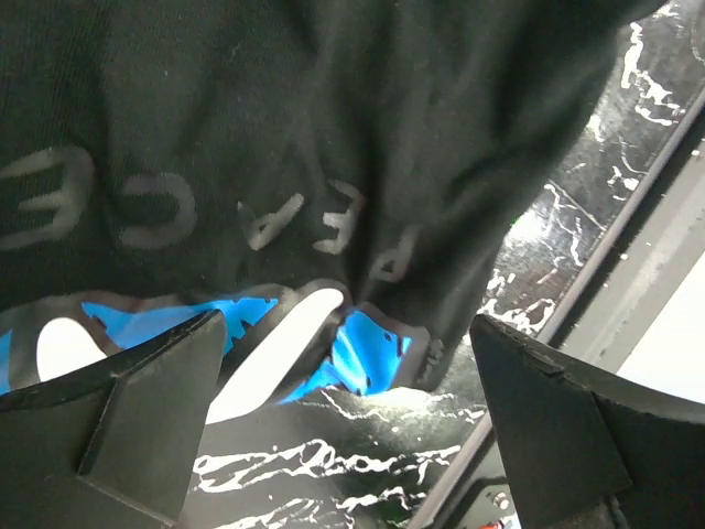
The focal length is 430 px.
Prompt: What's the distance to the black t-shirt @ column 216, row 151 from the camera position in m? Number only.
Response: 0.115

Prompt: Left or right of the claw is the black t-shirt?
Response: left

